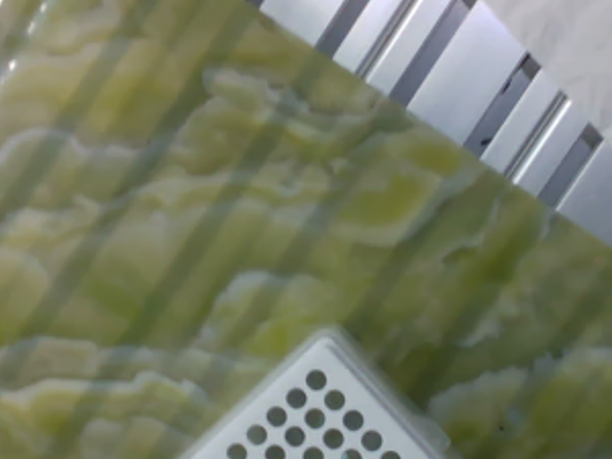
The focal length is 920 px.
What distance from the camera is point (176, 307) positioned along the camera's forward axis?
1.357 feet

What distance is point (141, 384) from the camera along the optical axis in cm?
41.5

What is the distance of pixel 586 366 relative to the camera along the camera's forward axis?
1.295ft

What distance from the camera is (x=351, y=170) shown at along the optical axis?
0.407m

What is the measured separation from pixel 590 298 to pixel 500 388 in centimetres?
5.5

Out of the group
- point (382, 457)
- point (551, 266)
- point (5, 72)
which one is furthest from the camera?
point (5, 72)

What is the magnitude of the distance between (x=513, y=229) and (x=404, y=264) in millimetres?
50

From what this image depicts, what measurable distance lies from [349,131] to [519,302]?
106mm

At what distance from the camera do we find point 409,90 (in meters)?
0.405

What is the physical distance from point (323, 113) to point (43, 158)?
127mm

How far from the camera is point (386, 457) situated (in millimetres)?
347

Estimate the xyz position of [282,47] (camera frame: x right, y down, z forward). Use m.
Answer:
(-0.010, -0.080, 0.410)

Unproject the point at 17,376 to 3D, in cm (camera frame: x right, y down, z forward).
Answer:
(-13.0, 6.6, 42.1)

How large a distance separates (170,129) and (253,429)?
0.142 meters

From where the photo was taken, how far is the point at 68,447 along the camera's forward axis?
16.46 inches

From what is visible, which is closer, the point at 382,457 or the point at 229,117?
the point at 382,457

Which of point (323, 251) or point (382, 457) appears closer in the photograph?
point (382, 457)

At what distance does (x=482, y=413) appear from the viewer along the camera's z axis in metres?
0.399

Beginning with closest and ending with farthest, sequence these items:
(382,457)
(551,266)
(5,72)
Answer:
(382,457) < (551,266) < (5,72)

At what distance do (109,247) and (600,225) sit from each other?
0.714 ft

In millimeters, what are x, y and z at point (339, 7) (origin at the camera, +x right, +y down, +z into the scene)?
(15, -98, 409)

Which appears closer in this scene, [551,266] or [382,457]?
[382,457]

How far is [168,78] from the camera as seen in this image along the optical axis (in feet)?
1.363
